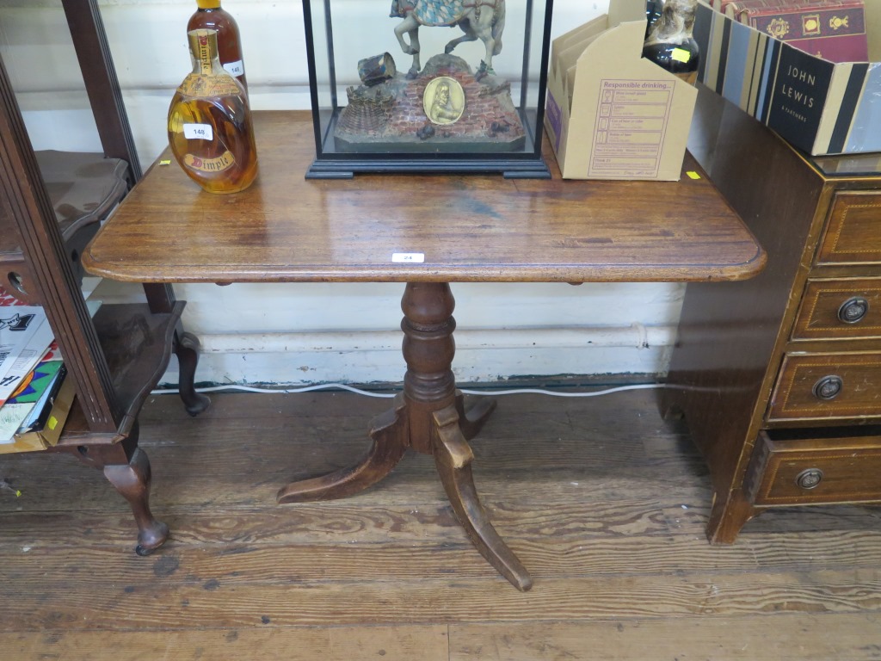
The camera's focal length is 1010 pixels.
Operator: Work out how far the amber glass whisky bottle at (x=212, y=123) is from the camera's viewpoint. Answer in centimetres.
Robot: 138
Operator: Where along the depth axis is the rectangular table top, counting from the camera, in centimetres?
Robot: 136
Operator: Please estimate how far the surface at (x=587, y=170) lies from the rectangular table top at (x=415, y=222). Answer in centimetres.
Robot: 28
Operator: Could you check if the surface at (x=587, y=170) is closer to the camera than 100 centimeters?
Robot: No
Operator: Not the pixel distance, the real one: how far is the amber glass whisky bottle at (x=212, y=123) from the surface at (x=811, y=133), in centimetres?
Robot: 82
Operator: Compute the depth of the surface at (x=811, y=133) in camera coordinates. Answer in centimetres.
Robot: 138
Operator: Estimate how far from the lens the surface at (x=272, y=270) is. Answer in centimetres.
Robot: 128
